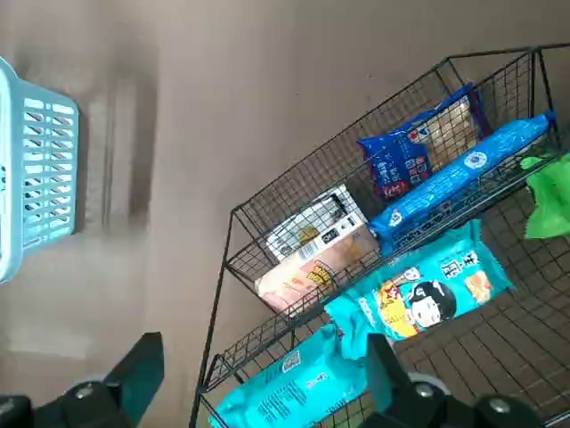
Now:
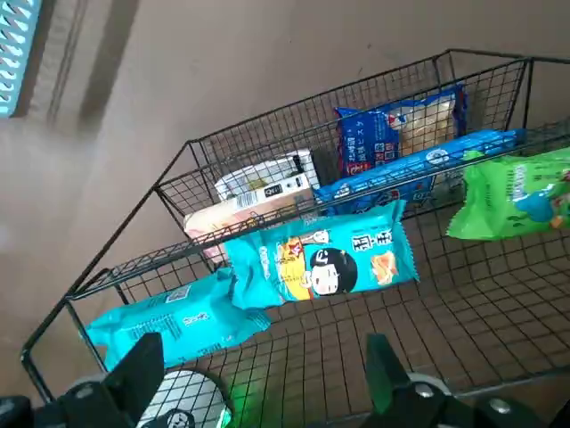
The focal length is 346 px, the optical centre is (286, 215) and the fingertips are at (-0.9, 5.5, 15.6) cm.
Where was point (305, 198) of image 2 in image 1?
[364, 235]
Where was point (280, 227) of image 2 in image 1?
[371, 276]
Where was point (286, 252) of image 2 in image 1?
[384, 297]
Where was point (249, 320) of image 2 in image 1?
[361, 368]
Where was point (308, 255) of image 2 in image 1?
[405, 294]
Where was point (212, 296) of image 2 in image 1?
[325, 355]
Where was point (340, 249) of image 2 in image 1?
[433, 280]
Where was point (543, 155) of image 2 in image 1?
out of view
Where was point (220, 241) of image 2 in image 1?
[320, 304]
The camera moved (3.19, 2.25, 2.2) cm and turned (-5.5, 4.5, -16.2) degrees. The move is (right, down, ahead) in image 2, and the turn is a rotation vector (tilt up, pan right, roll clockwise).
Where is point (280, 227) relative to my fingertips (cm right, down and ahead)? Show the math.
Same point in image 1: (371, 276)
Lens distortion: small
Corrected for the turn = (371, 276) rotated by (5.5, -4.5, 16.2) degrees = (327, 259)
Parallax in x = 327 - 280 = 47 px
Pixels from centre = 327 - 286 = 41 px
Depth = (focal length × move right - pixels from centre × move ahead) / parallax = (346 × 3.19 - 41 × 2.2) / 47 = (1103.74 - 90.2) / 47 = 1013.54 / 47 = 21.6 cm
Right of the camera = (x - centre x) × depth / focal length = (280 - 286) × 21.6 / 346 = -0.4 cm
Down from the camera = (y - centre y) × depth / focal length = (227 - 215) × 21.6 / 346 = 0.7 cm
From the fingertips = (right, down, depth) - fingertips = (-0.4, 0.7, 21.6) - (-0.9, 5.5, 15.6) = (0.5, -4.8, 6.0) cm
If I closed now, would that point be between the fingertips? no
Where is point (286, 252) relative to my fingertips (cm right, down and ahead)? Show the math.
Same point in image 1: (384, 297)
Lens distortion: small
Corrected for the turn = (384, 297) rotated by (5.5, -4.5, 16.2) degrees = (333, 281)
Parallax in x = 333 - 286 = 47 px
Pixels from centre = 333 - 286 = 47 px
Depth = (focal length × move right - pixels from centre × move ahead) / parallax = (346 × 3.19 - 47 × 2.2) / 47 = (1103.74 - 103.4) / 47 = 1000.34 / 47 = 21.3 cm
Right of the camera = (x - centre x) × depth / focal length = (286 - 286) × 21.3 / 346 = 0.0 cm
Down from the camera = (y - centre y) × depth / focal length = (252 - 215) × 21.3 / 346 = 2.3 cm
From the fingertips = (right, down, depth) - fingertips = (0.0, 2.3, 21.3) - (-0.9, 5.5, 15.6) = (0.9, -3.2, 5.7) cm
If I closed now, would that point be between the fingertips? no
